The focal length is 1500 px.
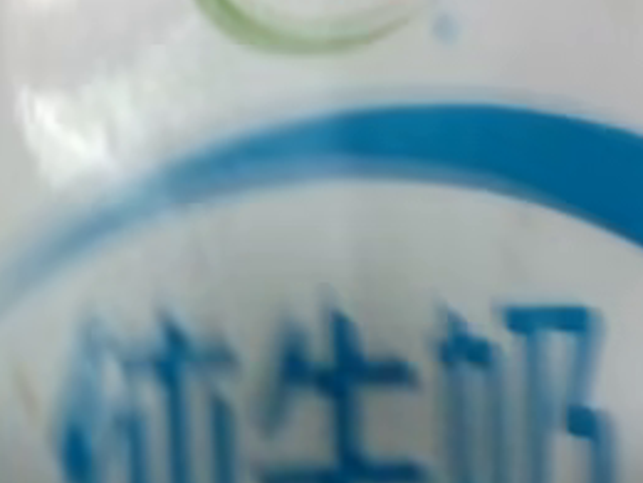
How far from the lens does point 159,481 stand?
0.117 meters

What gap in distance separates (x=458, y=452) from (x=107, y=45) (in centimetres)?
4.2

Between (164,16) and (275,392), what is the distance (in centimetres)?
3.0

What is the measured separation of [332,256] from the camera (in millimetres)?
115

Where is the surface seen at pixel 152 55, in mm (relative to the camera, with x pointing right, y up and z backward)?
(-13, 14, -112)

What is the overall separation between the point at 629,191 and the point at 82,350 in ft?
0.143

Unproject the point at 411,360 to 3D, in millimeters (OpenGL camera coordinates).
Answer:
(7, -9, -117)

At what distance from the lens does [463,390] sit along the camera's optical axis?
11.8 centimetres

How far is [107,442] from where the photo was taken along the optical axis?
116 mm

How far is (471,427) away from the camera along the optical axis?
11.9 centimetres

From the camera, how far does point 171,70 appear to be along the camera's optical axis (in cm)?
11.2

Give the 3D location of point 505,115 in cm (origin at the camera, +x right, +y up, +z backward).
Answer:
(1.4, 0.9, -11.5)

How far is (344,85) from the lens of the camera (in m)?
0.114

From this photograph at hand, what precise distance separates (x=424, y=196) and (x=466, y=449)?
0.020m

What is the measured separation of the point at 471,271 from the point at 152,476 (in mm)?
30

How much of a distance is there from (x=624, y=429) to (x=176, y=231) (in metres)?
0.039

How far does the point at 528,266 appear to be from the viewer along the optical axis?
0.117 m

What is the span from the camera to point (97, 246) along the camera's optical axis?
114 millimetres
